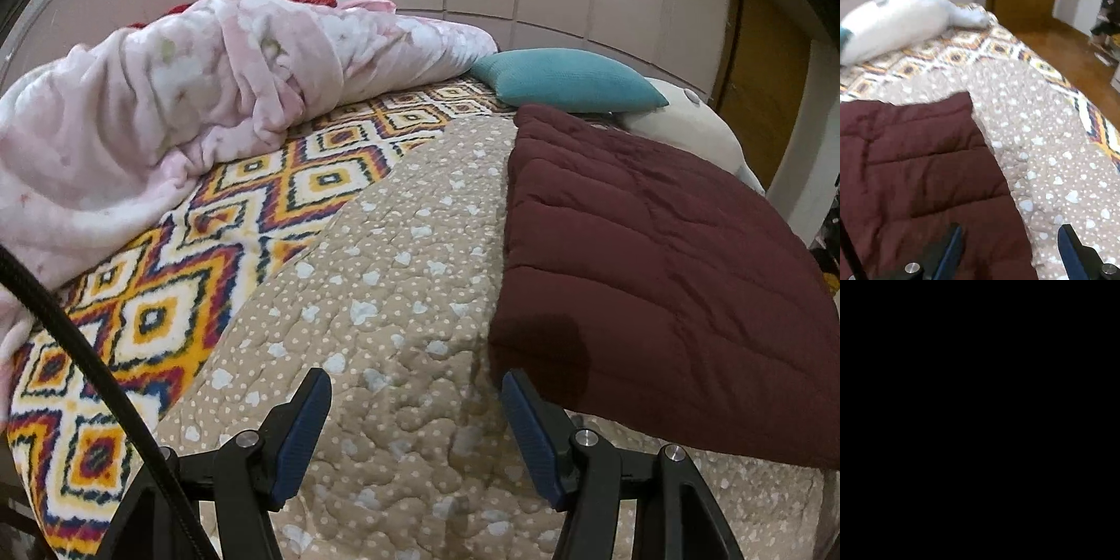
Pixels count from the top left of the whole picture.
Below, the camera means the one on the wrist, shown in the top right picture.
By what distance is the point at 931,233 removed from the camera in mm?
131

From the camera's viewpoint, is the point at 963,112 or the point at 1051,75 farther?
the point at 1051,75

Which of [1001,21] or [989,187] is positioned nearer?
[989,187]

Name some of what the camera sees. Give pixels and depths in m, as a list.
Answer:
- garment (880, 178): 0.146 m
- white pillow (897, 26): 0.490 m
- wooden floor (1098, 70): 1.620 m

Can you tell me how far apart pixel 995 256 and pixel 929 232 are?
0.161ft

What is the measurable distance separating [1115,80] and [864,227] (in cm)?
170.5

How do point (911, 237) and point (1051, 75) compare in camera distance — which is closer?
point (911, 237)

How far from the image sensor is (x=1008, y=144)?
0.277 meters

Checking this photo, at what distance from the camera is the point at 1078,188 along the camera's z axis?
8.98 inches

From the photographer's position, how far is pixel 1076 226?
0.638 ft

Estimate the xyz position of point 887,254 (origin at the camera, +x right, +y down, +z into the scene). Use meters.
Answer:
(-0.066, 0.074, 0.116)

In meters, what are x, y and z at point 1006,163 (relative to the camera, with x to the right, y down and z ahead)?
(0.034, 0.029, 0.256)

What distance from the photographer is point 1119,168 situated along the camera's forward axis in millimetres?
253

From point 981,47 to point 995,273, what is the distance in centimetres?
53.1

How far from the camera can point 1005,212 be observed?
150mm

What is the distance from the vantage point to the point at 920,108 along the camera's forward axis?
0.215m

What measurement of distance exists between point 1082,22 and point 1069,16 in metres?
0.247

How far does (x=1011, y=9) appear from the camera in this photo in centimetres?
220.1
